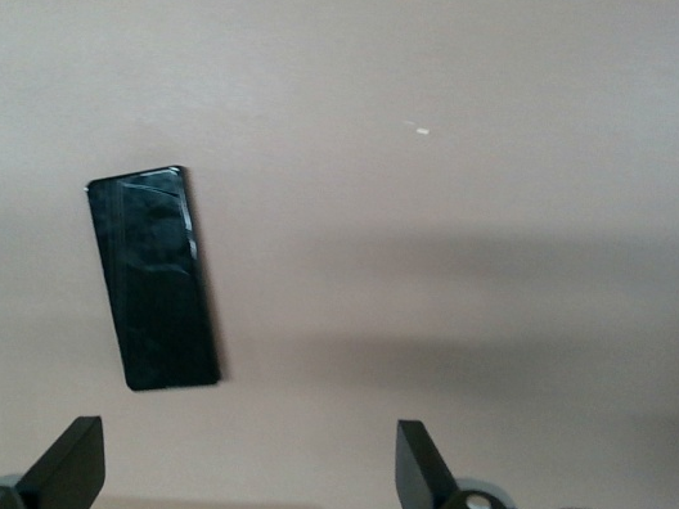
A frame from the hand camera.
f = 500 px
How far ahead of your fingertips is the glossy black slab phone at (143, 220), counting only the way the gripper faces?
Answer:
19.6 centimetres
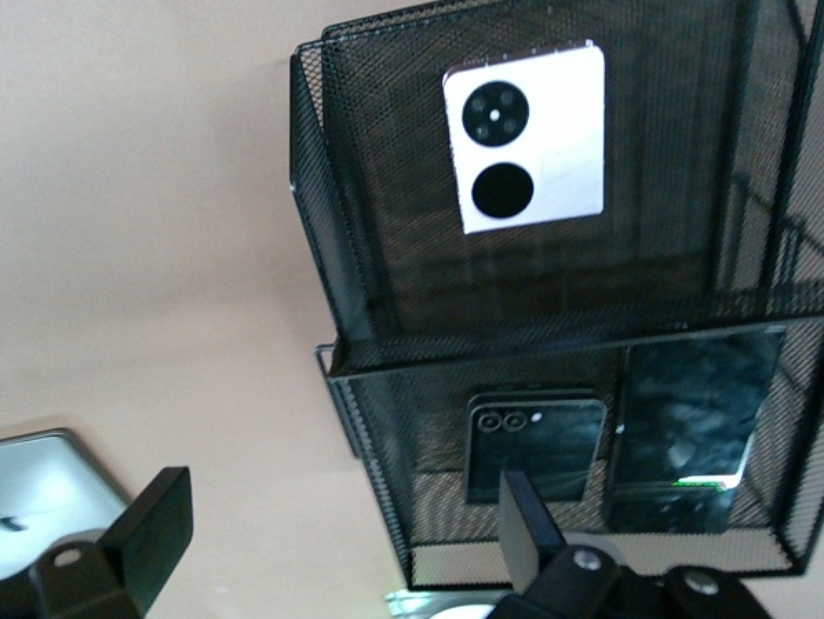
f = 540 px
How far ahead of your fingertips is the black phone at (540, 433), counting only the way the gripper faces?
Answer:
12.1 centimetres
